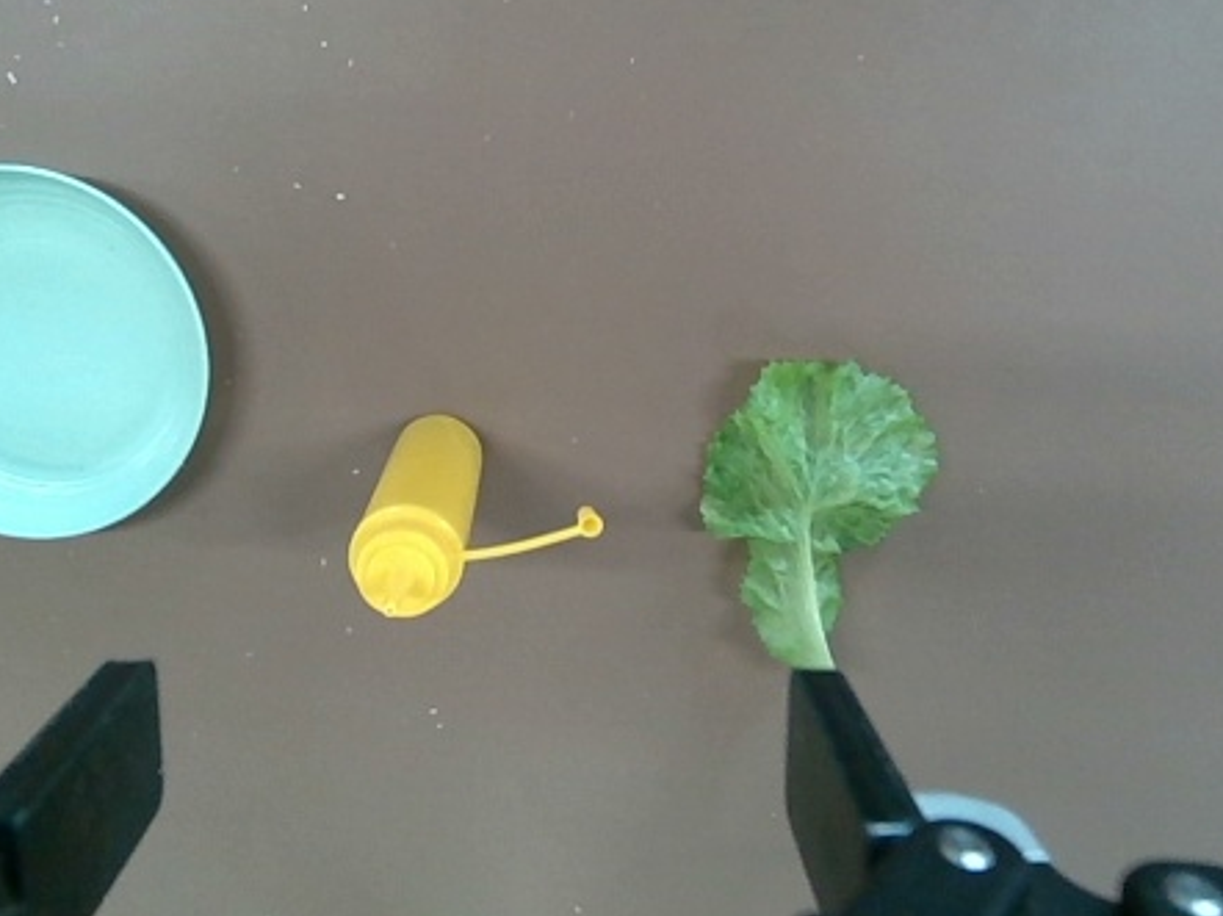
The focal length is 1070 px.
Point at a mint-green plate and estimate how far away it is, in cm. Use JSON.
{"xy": [20, 350], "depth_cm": 57.0}
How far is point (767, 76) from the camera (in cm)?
53.5
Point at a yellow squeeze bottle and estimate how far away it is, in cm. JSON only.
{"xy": [416, 518], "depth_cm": 43.5}
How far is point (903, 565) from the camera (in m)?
0.580
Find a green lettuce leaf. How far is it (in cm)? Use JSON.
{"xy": [817, 474], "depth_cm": 55.7}
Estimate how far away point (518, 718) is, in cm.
60.4
